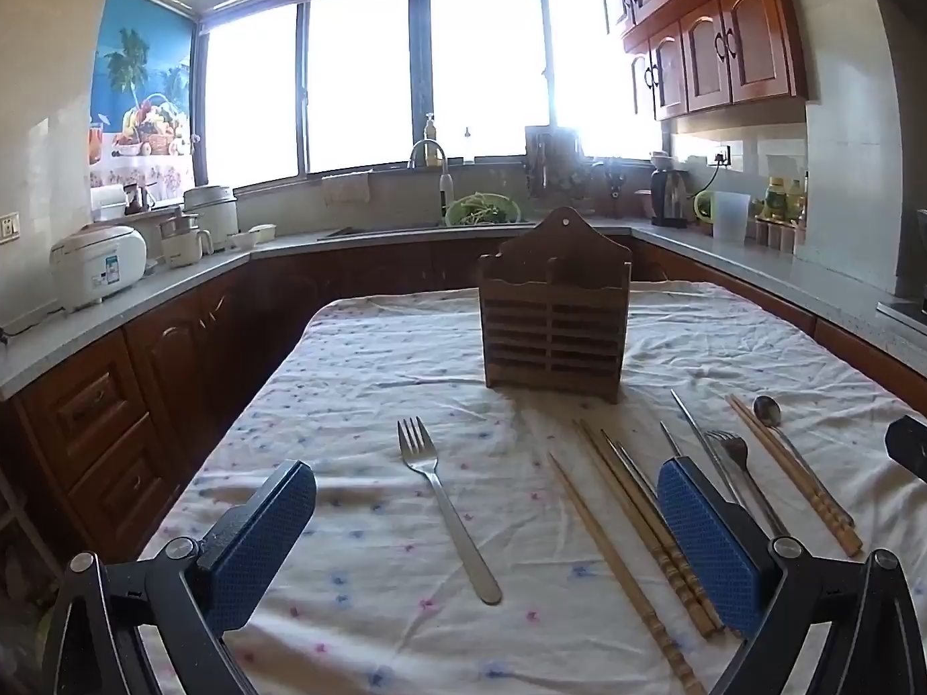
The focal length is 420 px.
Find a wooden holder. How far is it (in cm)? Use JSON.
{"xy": [554, 290], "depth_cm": 38.3}
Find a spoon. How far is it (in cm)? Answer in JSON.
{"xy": [766, 411], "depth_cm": 33.6}
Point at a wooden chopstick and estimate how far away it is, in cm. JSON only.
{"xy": [629, 583], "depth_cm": 20.2}
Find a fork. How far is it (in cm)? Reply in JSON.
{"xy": [416, 444], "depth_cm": 34.2}
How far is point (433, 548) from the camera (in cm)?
23.9
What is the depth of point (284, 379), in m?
0.471
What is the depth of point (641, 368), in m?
0.466
